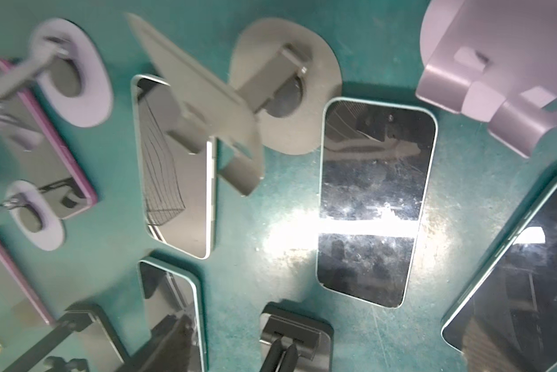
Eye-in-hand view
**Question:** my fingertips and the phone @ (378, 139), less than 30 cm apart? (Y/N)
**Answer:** Y

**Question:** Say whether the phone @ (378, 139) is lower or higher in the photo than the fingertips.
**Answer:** higher

